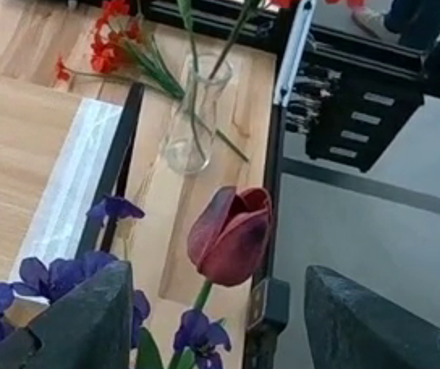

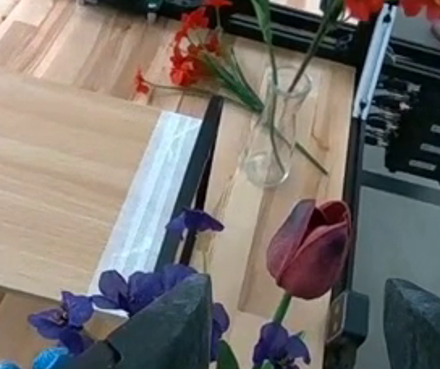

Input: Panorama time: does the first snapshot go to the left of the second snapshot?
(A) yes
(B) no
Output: (B) no
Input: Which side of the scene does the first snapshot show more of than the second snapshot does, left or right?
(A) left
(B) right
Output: (B) right
